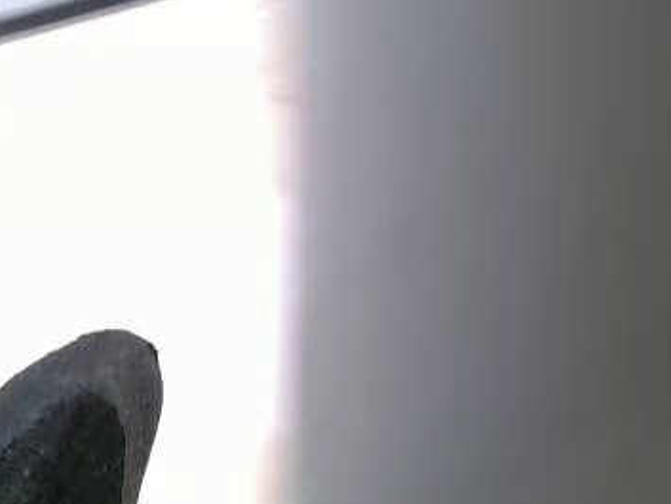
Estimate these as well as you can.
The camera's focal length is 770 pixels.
Q: How much distance separates the camera from the spot at (0,474)?
(A) 2.3 cm
(B) 3.9 cm
(C) 1.3 cm
(D) 6.6 cm
A: D
Q: Measure how far the spot at (40,371) and the spot at (0,474) are from each other. Report lengths in cm.
A: 1.8 cm
Q: Checking: how far is the spot at (40,371) from my camera right now?
(A) 4.1 cm
(B) 8.3 cm
A: B
